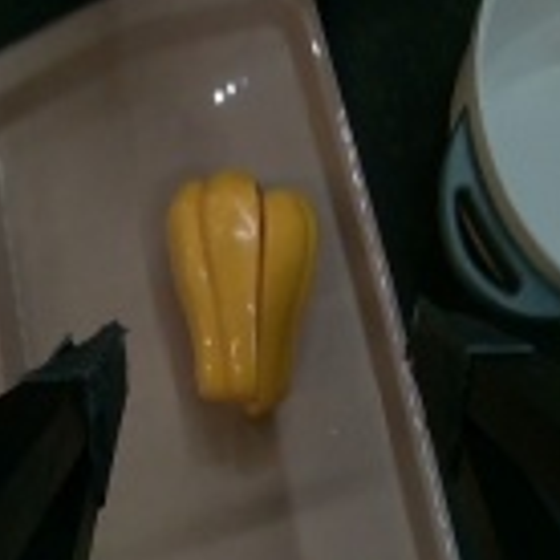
| viewer distance to the spot at x=346, y=403 | 231 mm |
| spatial distance the spot at x=346, y=403 to the spot at x=318, y=338 | 20 mm |
| Distance (the spot at x=123, y=103, the spot at x=436, y=549) | 167 mm |
| range to the spot at x=103, y=557 | 220 mm |
| closer to viewer the spot at x=493, y=200 vs the spot at x=123, y=103 | the spot at x=493, y=200 |
| distance camera to the spot at x=294, y=395 | 231 mm |
| distance from camera to the spot at x=436, y=549 | 223 mm |
| the spot at x=318, y=338 range from camera | 234 mm |
